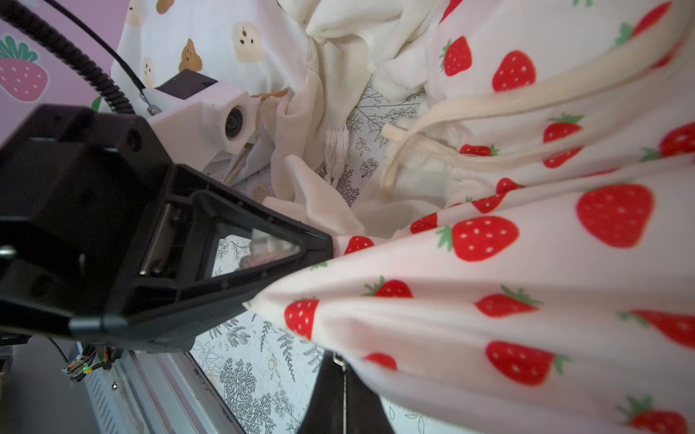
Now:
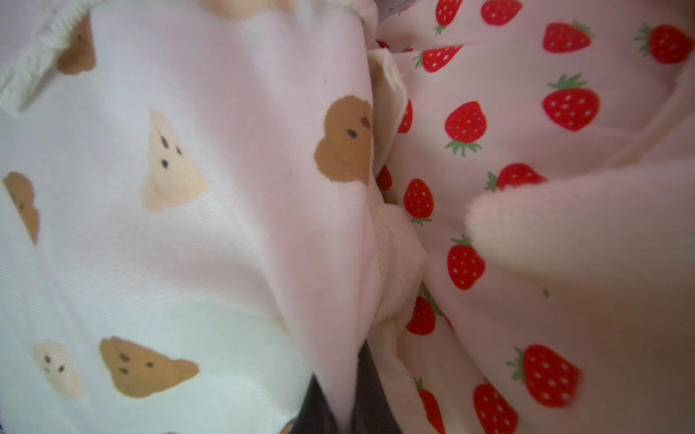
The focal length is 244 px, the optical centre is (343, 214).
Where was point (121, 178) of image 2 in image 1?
out of view
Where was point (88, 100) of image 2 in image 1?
out of view
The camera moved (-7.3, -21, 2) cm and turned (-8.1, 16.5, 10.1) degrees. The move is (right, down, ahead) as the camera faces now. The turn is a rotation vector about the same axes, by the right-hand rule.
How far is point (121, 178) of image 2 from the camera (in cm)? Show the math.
In image 1: out of view, so can't triangulate
Depth by eye ~ 8.5 cm
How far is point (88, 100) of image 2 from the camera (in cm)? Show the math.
In image 1: out of view, so can't triangulate
Depth by eye ~ 9.0 cm
